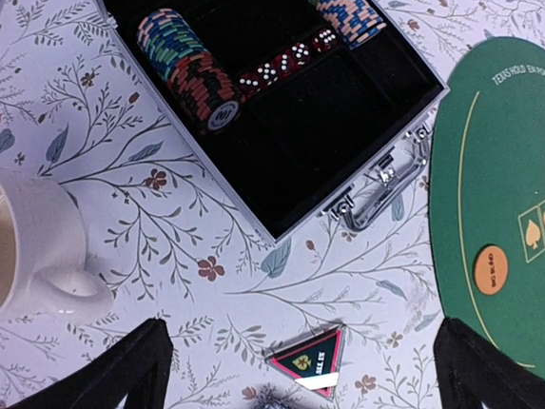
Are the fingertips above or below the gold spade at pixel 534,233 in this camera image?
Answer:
The fingertips appear below the gold spade at pixel 534,233 in the camera image.
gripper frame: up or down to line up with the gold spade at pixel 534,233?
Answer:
You'd move down.
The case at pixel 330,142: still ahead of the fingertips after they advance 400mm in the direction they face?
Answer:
no
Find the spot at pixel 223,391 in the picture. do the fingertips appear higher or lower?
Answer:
In the picture, the fingertips appear higher than the spot at pixel 223,391.
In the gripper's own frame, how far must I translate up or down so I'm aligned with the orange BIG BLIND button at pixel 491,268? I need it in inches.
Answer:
Go 4.5in down.
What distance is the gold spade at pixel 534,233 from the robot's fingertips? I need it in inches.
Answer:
Approximately 13.4in.
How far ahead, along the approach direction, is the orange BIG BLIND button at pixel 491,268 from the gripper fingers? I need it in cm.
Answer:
14.8cm more.
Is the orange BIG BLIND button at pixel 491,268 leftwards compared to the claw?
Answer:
no
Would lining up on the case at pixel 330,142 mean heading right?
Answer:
yes
